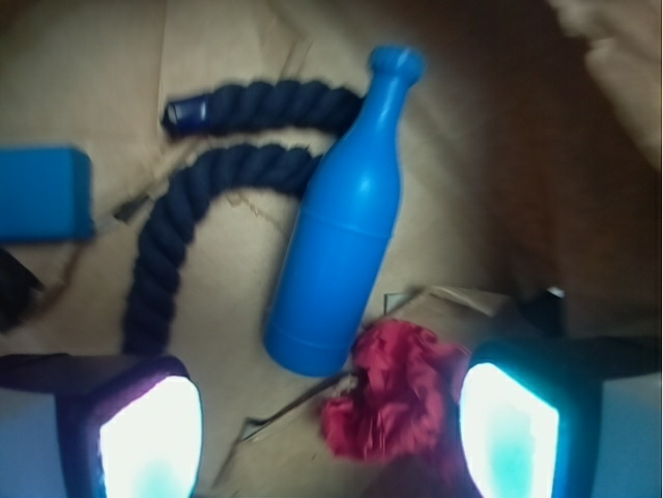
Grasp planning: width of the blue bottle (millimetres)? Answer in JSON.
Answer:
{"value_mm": 32}
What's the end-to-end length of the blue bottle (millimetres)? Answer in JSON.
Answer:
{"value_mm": 113}
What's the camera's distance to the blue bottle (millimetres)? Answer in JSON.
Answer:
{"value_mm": 109}
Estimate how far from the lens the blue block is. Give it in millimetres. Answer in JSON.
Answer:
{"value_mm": 103}
